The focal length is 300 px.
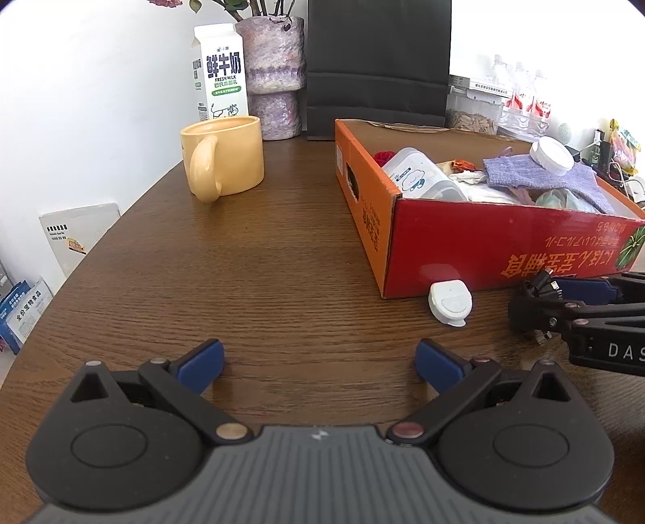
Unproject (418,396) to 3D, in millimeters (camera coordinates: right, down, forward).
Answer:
(48, 63, 134)

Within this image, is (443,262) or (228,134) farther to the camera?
(228,134)

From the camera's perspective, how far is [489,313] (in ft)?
0.576

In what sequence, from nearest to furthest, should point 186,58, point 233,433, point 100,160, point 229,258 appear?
point 233,433 < point 229,258 < point 186,58 < point 100,160

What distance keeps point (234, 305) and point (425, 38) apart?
1.709 feet

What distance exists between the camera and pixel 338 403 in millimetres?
134

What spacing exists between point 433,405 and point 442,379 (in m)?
0.045

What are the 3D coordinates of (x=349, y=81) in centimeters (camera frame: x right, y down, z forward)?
(4.9, -32.5, 44.7)

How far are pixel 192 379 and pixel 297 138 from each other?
510 mm

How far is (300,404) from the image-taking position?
0.437 ft

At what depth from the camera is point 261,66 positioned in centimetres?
41.4

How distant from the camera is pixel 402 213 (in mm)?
146

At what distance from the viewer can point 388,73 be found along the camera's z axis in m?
0.433

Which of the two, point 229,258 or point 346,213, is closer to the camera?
point 229,258

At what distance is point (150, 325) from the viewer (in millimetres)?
170

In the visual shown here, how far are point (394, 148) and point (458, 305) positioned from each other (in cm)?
24.3

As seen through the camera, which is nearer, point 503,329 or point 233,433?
point 233,433

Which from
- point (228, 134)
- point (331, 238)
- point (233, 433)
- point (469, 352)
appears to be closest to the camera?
point (233, 433)

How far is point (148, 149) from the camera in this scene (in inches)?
24.20

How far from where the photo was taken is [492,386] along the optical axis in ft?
0.255

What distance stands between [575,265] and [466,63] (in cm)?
54.6

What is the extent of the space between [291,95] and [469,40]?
41.9 centimetres

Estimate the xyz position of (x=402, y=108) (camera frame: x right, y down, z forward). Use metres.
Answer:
(0.147, -0.287, 0.470)
